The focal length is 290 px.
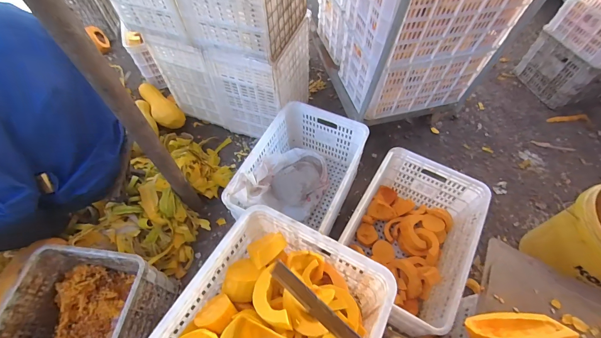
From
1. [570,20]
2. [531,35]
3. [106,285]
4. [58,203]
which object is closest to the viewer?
[58,203]

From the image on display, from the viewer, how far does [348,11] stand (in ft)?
3.77

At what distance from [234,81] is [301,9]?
14.77 inches

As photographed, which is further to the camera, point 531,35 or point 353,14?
point 531,35

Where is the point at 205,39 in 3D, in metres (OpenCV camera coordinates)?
(-0.334, -0.455, 1.032)

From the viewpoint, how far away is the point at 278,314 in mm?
575

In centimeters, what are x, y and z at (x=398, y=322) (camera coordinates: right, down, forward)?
(27.2, 42.7, 81.4)

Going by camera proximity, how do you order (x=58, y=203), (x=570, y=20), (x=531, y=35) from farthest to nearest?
1. (x=531, y=35)
2. (x=570, y=20)
3. (x=58, y=203)

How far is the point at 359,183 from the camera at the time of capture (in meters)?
1.35

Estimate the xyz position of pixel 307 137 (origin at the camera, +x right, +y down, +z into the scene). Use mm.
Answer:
(32, -148, 1380)

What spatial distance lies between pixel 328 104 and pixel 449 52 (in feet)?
2.27

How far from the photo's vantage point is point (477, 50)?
1.10m

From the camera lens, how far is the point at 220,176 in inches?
53.55

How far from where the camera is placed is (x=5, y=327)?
0.84 metres

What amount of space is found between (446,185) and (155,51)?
4.285 ft

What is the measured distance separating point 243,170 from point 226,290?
1.624ft

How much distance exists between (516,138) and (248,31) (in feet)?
4.57

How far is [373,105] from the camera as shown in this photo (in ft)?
4.03

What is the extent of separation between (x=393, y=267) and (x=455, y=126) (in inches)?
34.61

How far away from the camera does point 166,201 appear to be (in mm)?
1109

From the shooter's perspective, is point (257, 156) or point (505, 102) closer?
point (257, 156)

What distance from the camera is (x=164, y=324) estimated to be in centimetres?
54.0

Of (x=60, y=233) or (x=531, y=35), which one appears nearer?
(x=60, y=233)
